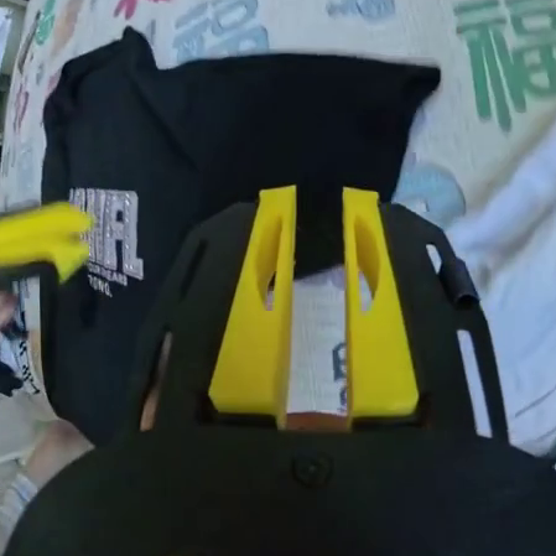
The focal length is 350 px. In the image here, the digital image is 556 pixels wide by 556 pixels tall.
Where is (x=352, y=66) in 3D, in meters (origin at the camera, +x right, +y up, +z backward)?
(0.066, 0.193, -0.274)

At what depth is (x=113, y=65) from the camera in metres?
0.490

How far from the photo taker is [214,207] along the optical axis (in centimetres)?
38.2

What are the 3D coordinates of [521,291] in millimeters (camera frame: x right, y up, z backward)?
(139, -14, -171)

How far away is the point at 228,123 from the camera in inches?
14.10

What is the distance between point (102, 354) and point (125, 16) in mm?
613

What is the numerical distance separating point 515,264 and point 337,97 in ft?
0.709

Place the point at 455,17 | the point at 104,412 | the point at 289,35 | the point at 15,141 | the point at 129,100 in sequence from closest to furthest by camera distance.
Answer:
the point at 455,17 → the point at 289,35 → the point at 129,100 → the point at 104,412 → the point at 15,141

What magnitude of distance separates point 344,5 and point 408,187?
20.1 centimetres

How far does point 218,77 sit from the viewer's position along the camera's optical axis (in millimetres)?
356

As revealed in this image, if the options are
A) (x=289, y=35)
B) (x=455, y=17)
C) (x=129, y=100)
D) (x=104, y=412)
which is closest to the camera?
(x=455, y=17)

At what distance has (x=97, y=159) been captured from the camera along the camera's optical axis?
537 millimetres

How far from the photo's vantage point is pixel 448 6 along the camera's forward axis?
0.222 metres

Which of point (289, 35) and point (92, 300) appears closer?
point (289, 35)

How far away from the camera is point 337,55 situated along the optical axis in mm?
281

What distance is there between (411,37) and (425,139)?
0.100m

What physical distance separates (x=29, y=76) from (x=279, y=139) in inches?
43.22

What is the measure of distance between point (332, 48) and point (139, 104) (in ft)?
1.013

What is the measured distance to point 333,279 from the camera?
1.052 ft

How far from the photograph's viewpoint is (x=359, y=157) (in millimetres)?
289

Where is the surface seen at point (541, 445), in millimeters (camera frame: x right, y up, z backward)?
(161, -118, -173)

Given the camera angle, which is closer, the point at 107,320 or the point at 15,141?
the point at 107,320

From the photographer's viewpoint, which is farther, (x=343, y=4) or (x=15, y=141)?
(x=15, y=141)
